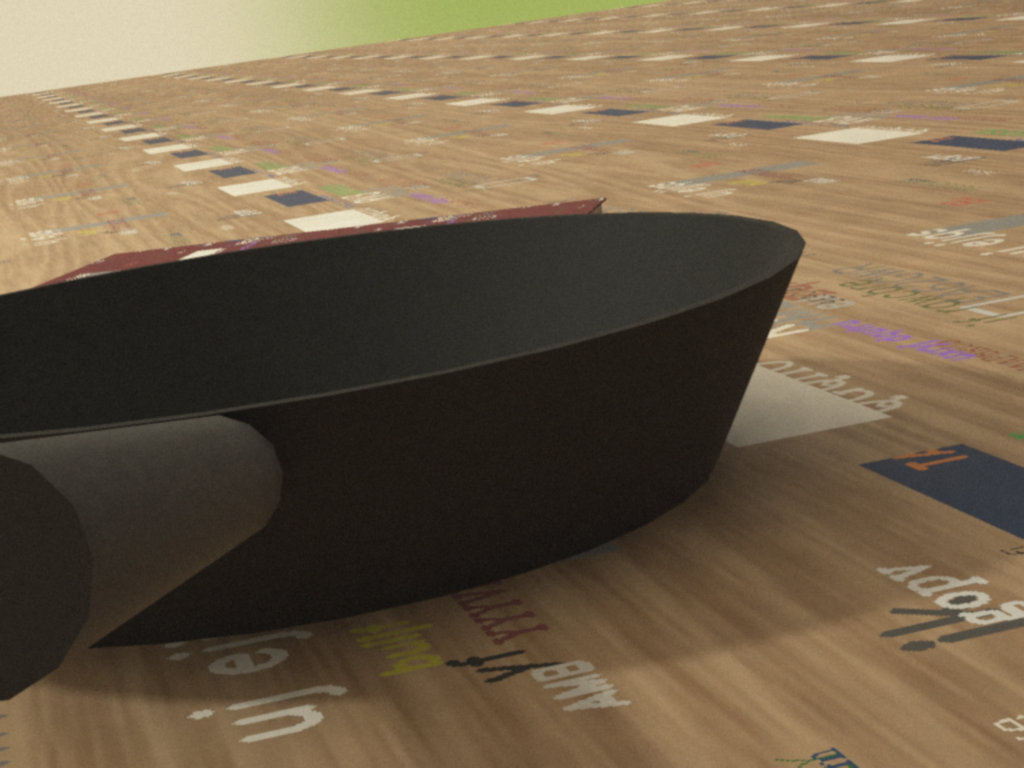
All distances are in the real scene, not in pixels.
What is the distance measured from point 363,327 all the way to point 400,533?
202mm

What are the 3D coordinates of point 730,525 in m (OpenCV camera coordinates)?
(0.042, 0.027, 0.399)

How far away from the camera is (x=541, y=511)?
0.379 meters

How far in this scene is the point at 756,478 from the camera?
1.417 ft

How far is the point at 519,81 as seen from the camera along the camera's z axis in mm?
2228

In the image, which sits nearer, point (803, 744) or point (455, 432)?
point (803, 744)

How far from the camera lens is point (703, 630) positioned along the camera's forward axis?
0.340 meters

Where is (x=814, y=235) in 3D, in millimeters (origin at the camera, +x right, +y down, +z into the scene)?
(112, -55, 772)

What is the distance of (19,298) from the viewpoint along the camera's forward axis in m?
0.547

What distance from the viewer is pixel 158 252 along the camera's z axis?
881mm

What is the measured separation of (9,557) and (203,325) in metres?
0.391

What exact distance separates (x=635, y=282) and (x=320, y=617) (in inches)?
6.96

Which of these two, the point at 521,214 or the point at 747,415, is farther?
the point at 521,214

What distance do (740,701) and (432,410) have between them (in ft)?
0.257

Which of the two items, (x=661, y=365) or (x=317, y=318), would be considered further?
(x=317, y=318)

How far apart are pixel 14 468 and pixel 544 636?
183mm

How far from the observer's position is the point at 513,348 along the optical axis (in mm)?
544

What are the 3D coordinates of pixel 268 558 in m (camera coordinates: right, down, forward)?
(-0.042, 0.030, 0.362)

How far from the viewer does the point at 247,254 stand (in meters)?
0.571

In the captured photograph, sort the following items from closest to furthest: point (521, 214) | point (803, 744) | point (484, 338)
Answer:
point (803, 744), point (484, 338), point (521, 214)

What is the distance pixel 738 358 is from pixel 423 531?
0.079m

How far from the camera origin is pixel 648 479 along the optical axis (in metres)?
0.399

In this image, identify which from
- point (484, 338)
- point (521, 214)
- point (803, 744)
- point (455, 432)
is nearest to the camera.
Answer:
point (803, 744)
